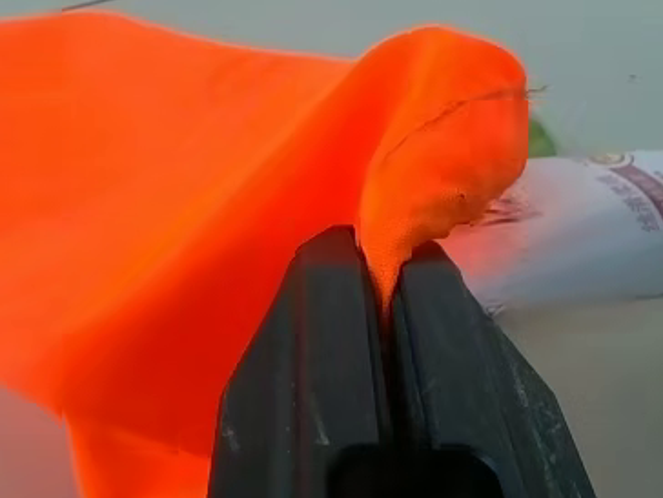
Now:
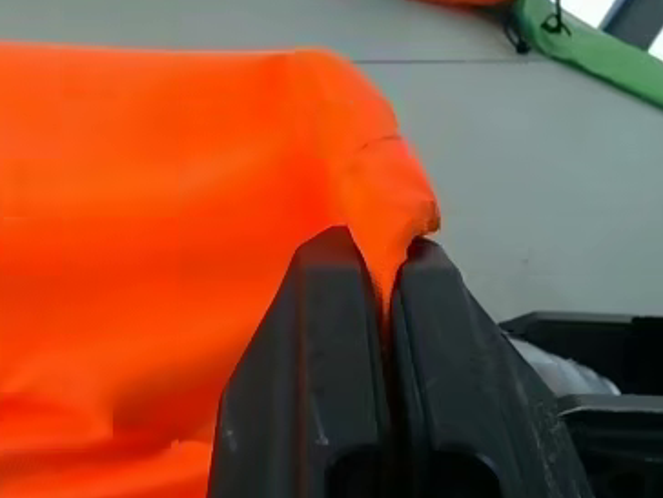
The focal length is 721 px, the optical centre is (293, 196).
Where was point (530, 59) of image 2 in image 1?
out of view
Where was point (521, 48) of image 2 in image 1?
out of view
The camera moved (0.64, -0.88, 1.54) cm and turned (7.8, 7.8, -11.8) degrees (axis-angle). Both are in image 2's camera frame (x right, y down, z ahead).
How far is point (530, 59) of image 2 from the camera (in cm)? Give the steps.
In image 1: out of view, so can't triangulate
Depth by eye ≈ 56.5 cm
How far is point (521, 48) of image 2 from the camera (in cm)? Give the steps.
In image 1: out of view, so can't triangulate
Depth by eye ≈ 56.5 cm
